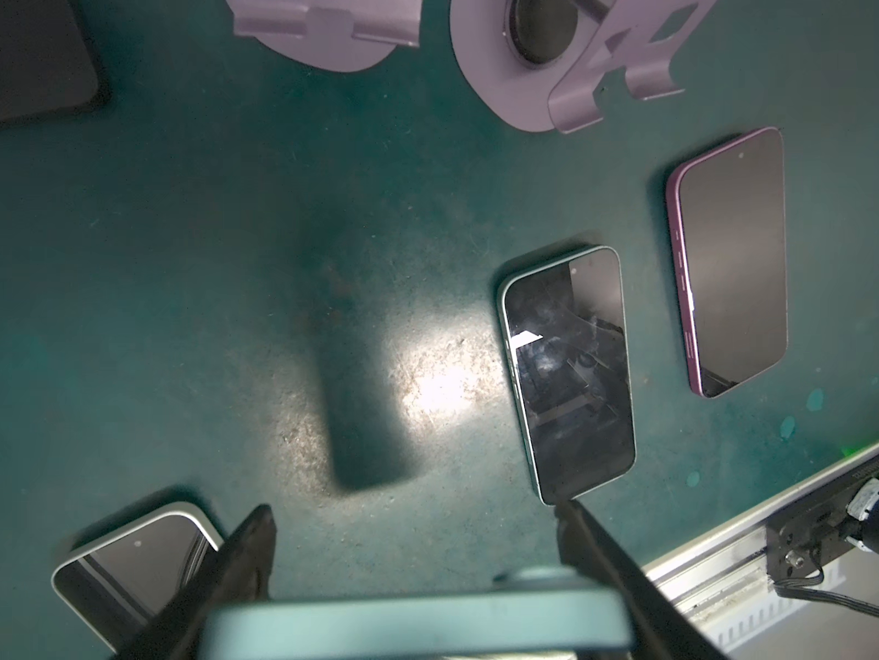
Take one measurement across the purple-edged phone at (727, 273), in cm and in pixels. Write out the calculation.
Real span ≈ 14.7 cm
Opposite edges: (724, 144), (730, 388)
Apparent span = √((730 - 724)² + (388 - 144)²) = 244 px
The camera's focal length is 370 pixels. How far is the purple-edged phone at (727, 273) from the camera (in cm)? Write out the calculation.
Distance from the camera = focal length · real span / apparent span = 370 · 14.7 / 244 = 22.3 cm
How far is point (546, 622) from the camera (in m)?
0.073
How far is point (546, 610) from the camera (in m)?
0.075
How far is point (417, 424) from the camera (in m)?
0.209
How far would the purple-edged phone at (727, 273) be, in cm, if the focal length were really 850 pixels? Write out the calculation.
Distance from the camera = focal length · real span / apparent span = 850 · 14.7 / 244 = 51.2 cm
